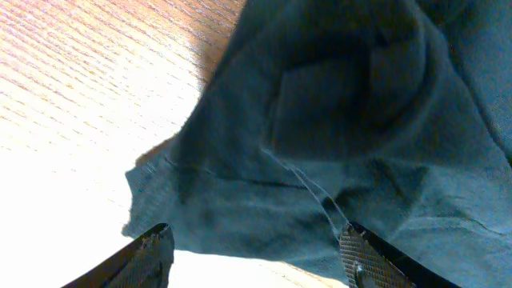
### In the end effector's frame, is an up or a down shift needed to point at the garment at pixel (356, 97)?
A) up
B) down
A)

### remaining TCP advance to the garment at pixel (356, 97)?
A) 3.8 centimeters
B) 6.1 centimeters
A)

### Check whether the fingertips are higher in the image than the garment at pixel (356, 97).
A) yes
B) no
B)

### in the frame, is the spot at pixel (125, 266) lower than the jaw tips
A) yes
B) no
A)

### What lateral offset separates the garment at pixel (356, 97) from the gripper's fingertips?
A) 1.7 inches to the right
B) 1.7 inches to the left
A)

